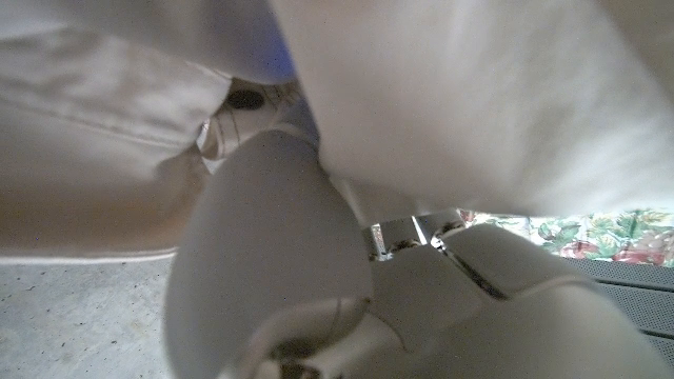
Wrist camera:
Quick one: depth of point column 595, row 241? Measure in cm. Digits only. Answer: 46.0
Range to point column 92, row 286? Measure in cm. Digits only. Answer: 57.8
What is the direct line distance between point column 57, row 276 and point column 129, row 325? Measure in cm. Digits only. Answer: 19.4
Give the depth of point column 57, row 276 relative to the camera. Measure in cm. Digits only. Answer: 53.6
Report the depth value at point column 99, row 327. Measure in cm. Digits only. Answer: 58.7
